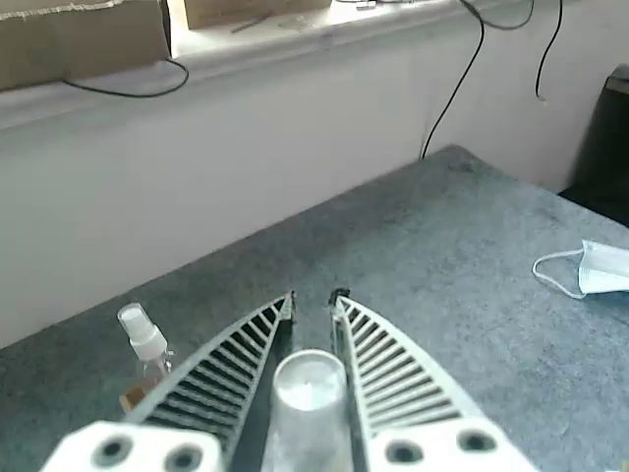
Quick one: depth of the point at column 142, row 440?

I'd estimate 75mm.

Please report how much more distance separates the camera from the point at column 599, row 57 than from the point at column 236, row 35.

The point at column 599, row 57 sits 482mm further back.

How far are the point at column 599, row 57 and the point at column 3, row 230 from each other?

Roughly 1095mm.

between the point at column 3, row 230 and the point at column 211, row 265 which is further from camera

My answer is the point at column 211, row 265.

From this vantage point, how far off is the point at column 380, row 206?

Somewhere near 657mm.

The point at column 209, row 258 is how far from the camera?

I'd say 579mm.

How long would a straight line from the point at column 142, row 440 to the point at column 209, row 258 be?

Estimated: 515mm.

